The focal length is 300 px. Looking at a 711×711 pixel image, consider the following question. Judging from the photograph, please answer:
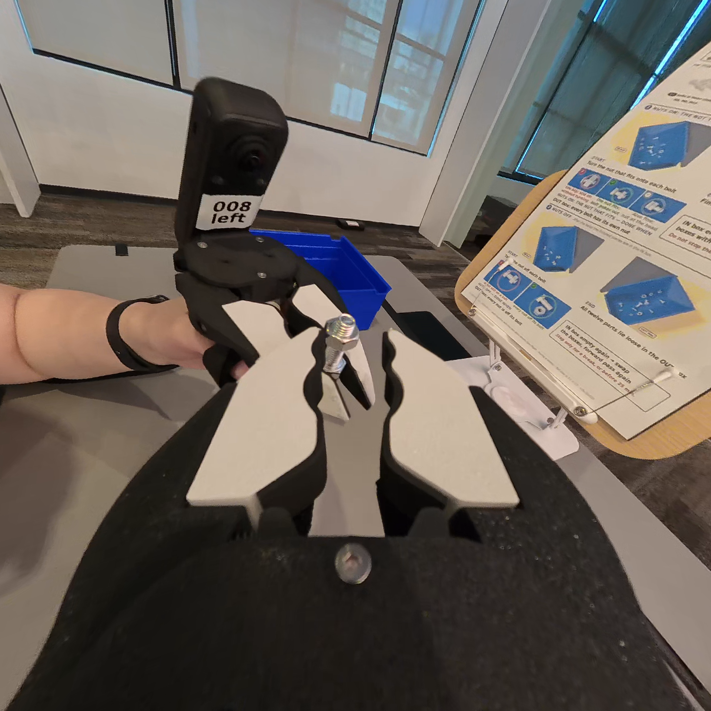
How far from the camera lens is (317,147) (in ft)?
8.479

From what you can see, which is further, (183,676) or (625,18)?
(625,18)

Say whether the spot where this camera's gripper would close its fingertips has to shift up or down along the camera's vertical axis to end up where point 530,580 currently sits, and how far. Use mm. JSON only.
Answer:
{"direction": "down", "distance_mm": 45}

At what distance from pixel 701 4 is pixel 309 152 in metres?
4.669

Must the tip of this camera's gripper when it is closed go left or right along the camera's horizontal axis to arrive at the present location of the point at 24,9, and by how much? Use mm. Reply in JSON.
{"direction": "left", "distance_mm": 1760}

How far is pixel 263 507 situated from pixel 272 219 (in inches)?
121.23

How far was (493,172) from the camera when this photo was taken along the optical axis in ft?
10.120

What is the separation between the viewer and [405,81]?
2.593 m

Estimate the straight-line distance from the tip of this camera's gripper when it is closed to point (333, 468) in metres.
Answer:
0.271

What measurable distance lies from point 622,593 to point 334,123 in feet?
10.671

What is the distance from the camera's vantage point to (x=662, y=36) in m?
3.328

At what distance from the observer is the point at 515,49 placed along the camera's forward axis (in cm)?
243.4

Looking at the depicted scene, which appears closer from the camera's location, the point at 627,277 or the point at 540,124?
the point at 627,277

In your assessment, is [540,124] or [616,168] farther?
[540,124]

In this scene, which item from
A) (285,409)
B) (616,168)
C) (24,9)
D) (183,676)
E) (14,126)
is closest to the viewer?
(183,676)

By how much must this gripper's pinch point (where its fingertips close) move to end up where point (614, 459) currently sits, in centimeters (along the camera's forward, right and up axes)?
(142.0, 135.9, -55.4)

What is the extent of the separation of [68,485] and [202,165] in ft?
1.074

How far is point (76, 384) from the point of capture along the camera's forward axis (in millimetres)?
363

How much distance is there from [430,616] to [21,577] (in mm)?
364

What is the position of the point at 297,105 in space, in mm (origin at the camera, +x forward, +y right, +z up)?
(2386, -463, 1998)

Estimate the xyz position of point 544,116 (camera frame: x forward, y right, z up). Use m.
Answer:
(3.406, 2.154, 2.734)

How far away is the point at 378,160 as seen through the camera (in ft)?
9.437

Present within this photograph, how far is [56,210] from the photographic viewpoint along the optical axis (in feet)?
6.404

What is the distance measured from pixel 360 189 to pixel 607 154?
117.74 inches

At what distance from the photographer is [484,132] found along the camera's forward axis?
275.2cm

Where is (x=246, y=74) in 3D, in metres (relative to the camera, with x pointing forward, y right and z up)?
(2.142, -0.780, 2.014)

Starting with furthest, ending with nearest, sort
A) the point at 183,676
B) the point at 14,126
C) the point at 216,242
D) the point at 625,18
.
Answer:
the point at 625,18 → the point at 14,126 → the point at 216,242 → the point at 183,676
